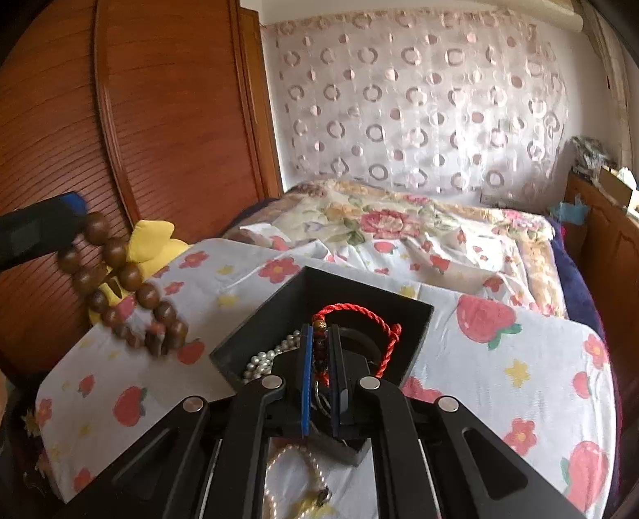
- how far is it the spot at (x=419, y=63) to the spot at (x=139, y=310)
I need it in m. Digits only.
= 2.00
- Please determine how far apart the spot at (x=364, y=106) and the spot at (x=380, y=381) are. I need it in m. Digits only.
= 2.00
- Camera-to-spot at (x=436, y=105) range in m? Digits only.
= 1.41
